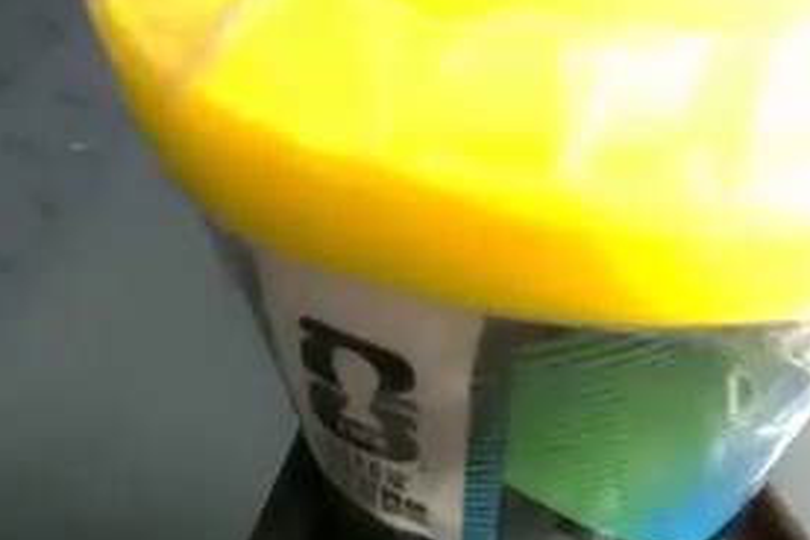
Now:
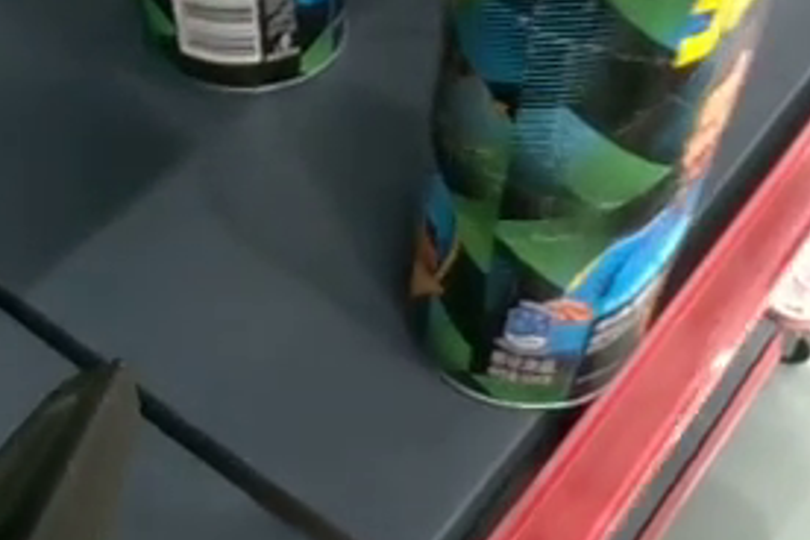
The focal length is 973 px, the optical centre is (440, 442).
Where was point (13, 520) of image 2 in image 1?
on the gripper
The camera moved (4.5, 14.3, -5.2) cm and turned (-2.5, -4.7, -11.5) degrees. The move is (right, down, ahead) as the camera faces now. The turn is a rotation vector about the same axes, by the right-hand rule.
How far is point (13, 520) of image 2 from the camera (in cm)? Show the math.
Match in image 1: it moves with the camera, so can't triangulate
Depth by eye ≈ 9.7 cm
